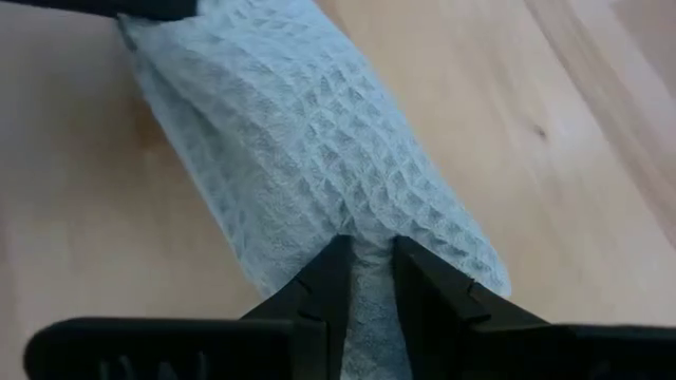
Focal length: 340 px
Query: Depth-wise, which is further back, the surface at (634, 59) or the surface at (128, 296)?
Result: The surface at (634, 59).
Query: Now find how far the surface at (400, 100) is from the surface at (496, 190). A rough figure will do.
Result: Around 0.05 m.
Query: What's the camera's distance to the surface at (400, 100)? A rough figure will do.
Result: Around 0.13 m.
Query: How far into the scene is the surface at (496, 190), counting from the camera? A rough figure will do.
Result: Around 0.13 m.
Query: quick q: the surface at (113, 215) under 0.21 m from the cam? Answer yes or no.
Result: Yes.
Query: How far off is the surface at (642, 60) from whoever took this picture? A rough figure will do.
Result: Around 0.15 m.
Query: Does the gap between the lens and the surface at (619, 306) exceed 0.07 m? Answer yes or no.
Result: Yes.
